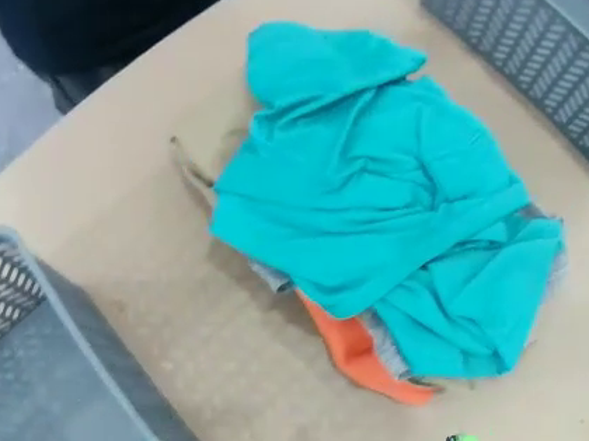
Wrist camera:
Q: Estimate depth: the table at pixel <258, 409>. Answer in mm. Return JSON.
A: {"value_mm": 383}
Q: What distance is the spot at pixel <483, 417> from the camera at? Answer in mm. Return JSON.
A: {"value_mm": 381}
Q: Depth order question: does the teal garment at pixel <386, 200> come after the spot at pixel <34, 373> going away from the camera? Return JSON.
A: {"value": false}
Q: Which is nearest the camera out of the spot at pixel <89, 132> and the spot at pixel <237, 214>? Return JSON.
A: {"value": "spot at pixel <237, 214>"}
